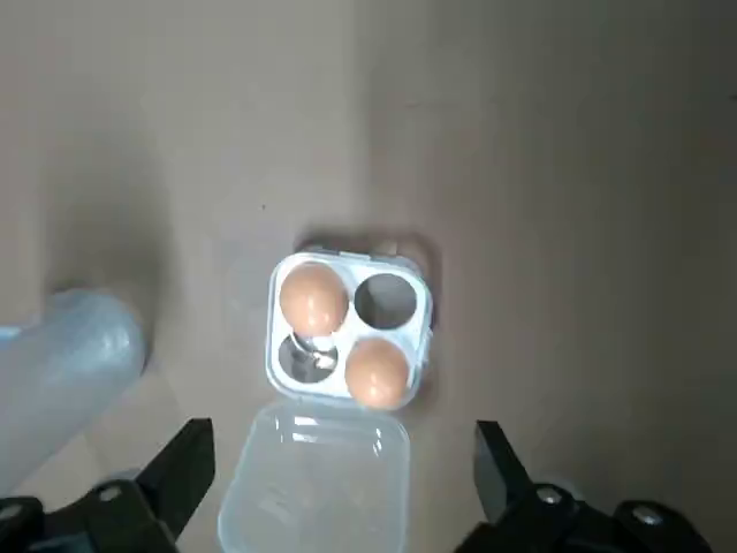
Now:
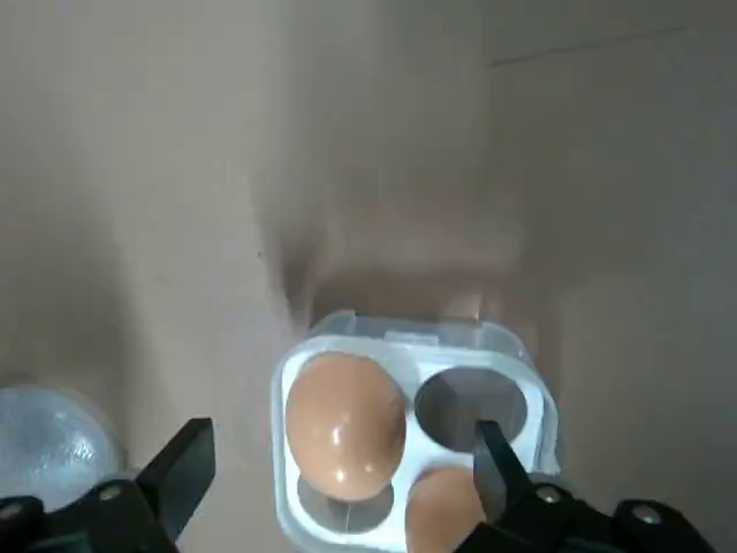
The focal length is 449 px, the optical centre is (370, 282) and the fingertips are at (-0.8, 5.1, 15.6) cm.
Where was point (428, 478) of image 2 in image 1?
[359, 347]
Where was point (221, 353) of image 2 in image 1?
[232, 268]
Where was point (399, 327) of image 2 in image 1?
[347, 253]
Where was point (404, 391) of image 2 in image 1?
[348, 287]
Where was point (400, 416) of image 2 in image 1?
[345, 298]
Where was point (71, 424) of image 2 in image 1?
[113, 318]
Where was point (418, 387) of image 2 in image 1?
[356, 287]
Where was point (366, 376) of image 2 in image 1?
[327, 274]
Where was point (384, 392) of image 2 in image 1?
[336, 283]
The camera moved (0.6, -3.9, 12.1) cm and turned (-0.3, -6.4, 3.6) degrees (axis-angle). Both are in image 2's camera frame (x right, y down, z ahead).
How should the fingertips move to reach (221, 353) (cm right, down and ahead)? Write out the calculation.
In image 1: (232, 268)
Lens distortion: small
Corrected for the turn = (232, 268) rotated by (0.3, 6.4, -3.6) degrees = (285, 273)
Parallax in y = 273 - 353 = -80 px
Pixels from centre = 273 - 282 = -9 px
Depth = (focal length * move down - pixels from centre * move ahead) / parallax = (449 * (-3.9) - (-9) * 12.1) / (-80) = (-1751.1 - (-108.9)) / (-80) = -1642.2 / (-80) = 20.5 cm
Right of the camera = (x - centre x) * depth / focal length = (221 - 370) * 20.5 / 449 = -6.8 cm
Down from the camera = (y - centre y) * depth / focal length = (353 - 282) * 20.5 / 449 = 3.2 cm
Offset = (right, down, depth) - fingertips = (-6.8, 3.2, 20.5) - (-0.8, 5.1, 15.6) = (-6.0, -1.9, 4.9) cm
Would closing now pinch that exact spot? no
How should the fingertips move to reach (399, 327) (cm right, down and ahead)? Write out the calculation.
In image 1: (347, 253)
Lens distortion: small
Corrected for the turn = (347, 253) rotated by (0.3, 6.4, -3.6) degrees = (395, 251)
Parallax in y = 251 - 327 = -76 px
Pixels from centre = 251 - 282 = -31 px
Depth = (focal length * move down - pixels from centre * move ahead) / parallax = (449 * (-3.9) - (-31) * 12.1) / (-76) = (-1751.1 - (-375.1)) / (-76) = -1376 / (-76) = 18.1 cm
Right of the camera = (x - centre x) * depth / focal length = (399 - 370) * 18.1 / 449 = 1.2 cm
Down from the camera = (y - centre y) * depth / focal length = (327 - 282) * 18.1 / 449 = 1.8 cm
Offset = (right, down, depth) - fingertips = (1.2, 1.8, 18.1) - (-0.8, 5.1, 15.6) = (2.0, -3.3, 2.5) cm
Would closing now pinch that exact spot? no
